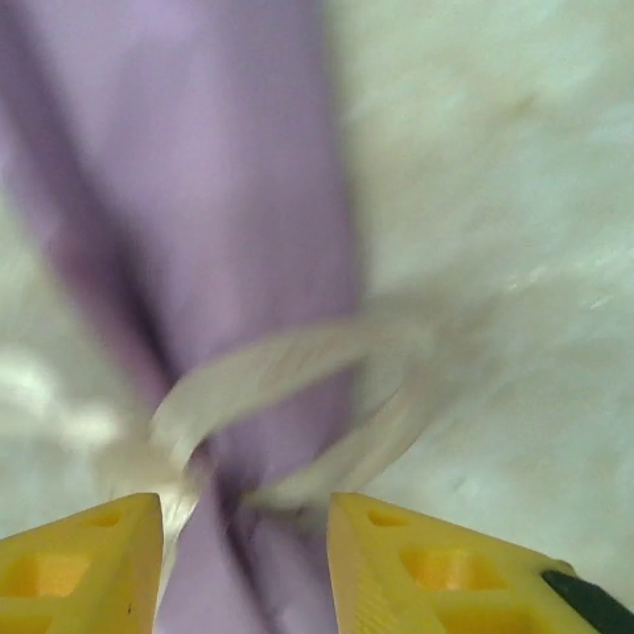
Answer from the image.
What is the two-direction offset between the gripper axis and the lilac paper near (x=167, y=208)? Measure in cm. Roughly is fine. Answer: 3 left, 2 up
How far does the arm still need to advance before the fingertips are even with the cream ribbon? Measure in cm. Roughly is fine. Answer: 11
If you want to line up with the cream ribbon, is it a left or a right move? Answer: left
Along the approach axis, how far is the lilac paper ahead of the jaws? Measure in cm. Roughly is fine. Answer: 15
